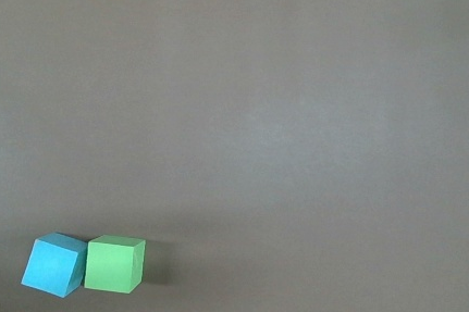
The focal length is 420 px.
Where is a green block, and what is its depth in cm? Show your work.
Pixel: (114, 257)
Opposite edges: (87, 260), (141, 266)
Apparent size = sqrt((141 - 87)^2 + (266 - 260)^2) = 54 px
Real size: about 6.9 cm
Distance = focal length * real size / apparent size = 420 * 6.9 / 54 = 53.7 cm
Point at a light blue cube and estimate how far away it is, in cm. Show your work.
Pixel: (56, 267)
Opposite edges: (48, 291), (66, 236)
Apparent size = sqrt((66 - 48)^2 + (291 - 236)^2) = 58 px
Real size: about 7.5 cm
Distance = focal length * real size / apparent size = 420 * 7.5 / 58 = 54.3 cm
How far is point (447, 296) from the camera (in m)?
0.595
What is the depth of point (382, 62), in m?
0.595
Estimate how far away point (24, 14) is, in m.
0.594
